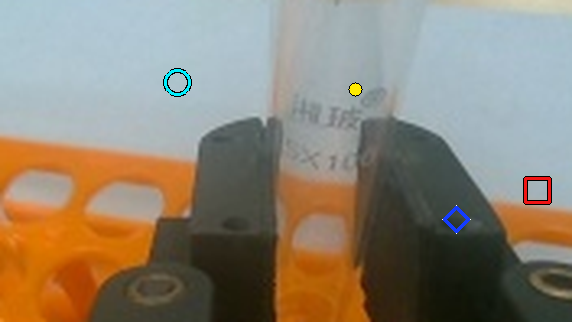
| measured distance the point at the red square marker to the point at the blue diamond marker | 15 cm |
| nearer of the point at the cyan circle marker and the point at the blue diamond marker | the point at the blue diamond marker |
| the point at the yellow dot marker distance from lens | 7 cm |
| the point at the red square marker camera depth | 21 cm |
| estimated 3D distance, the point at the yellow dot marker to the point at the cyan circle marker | 21 cm |
